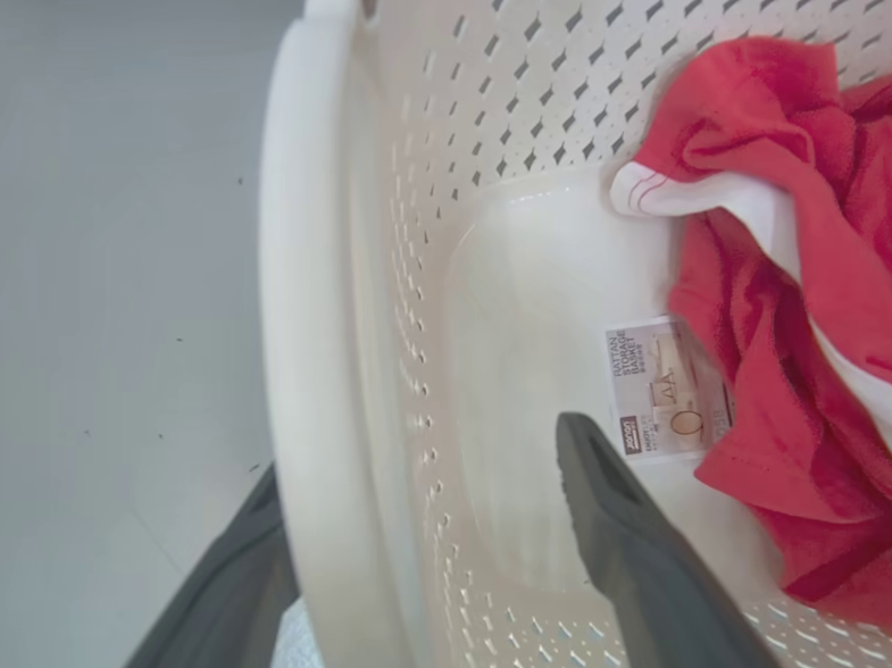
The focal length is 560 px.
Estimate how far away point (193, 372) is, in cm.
22.7
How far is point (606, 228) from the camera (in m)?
0.236
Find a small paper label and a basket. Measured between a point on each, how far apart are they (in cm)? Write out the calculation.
Small paper label: at (667, 389), depth: about 22.9 cm
Basket: at (455, 260), depth: about 23.0 cm
Offset across the image: about 10.3 cm
Depth offset = 23.0 - 22.9 = 0.1 cm
Total distance = sqrt(offset across the image^2 + depth offset^2) = sqrt(10.3^2 + 0.1^2) = 10.3 cm
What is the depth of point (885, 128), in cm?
18.5
